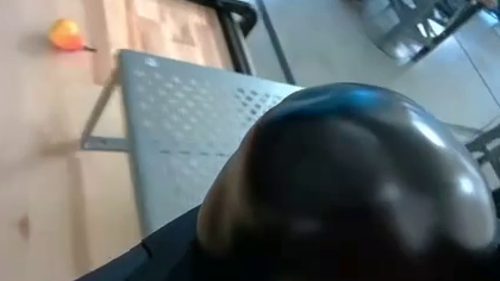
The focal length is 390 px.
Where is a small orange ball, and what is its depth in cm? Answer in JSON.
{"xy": [64, 35], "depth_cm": 42.1}
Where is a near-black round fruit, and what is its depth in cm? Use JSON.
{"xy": [349, 207], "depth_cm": 6.8}
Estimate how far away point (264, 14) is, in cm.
244.9
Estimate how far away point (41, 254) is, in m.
0.32
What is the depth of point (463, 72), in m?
4.35
